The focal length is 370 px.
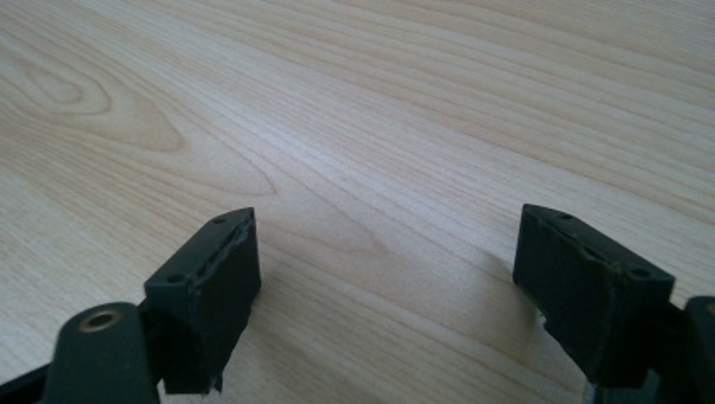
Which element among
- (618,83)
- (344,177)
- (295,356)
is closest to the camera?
(295,356)

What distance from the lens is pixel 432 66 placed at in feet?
0.495

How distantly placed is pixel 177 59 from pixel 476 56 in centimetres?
12.5

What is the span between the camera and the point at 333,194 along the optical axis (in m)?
0.120

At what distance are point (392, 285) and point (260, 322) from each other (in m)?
0.038

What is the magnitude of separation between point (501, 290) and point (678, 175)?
0.263 feet

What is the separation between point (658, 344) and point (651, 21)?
172mm

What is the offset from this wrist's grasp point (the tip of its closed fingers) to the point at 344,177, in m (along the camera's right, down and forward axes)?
(-0.013, -0.017, 0.011)

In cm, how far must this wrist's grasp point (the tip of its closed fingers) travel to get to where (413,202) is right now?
1.4

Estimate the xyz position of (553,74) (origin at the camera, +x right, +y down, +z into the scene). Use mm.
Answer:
(81, -53, 149)

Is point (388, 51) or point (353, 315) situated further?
point (388, 51)

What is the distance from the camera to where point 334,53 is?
6.09 inches

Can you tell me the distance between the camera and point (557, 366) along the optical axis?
9.5 centimetres

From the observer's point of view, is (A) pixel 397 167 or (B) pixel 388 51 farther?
(B) pixel 388 51

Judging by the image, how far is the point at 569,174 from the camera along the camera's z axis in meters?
0.125

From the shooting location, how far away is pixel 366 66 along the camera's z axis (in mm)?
150

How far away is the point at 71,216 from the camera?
0.377ft

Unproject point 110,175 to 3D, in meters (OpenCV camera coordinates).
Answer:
(-0.083, -0.009, 0.123)

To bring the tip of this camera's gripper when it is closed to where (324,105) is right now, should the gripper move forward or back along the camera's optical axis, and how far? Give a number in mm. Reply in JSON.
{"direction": "forward", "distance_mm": 27}

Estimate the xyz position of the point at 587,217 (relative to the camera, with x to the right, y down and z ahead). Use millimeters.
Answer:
(75, 5, 117)

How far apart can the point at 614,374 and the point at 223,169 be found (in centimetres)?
11.7

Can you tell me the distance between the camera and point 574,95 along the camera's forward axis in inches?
5.66

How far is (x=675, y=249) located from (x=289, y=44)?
158mm

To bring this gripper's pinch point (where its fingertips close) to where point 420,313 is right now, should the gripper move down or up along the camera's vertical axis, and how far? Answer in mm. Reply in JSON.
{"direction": "down", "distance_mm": 23}

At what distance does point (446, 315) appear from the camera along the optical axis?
3.99 inches

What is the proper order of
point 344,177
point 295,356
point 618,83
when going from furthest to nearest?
point 618,83, point 344,177, point 295,356

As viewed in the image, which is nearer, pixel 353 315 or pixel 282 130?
pixel 353 315
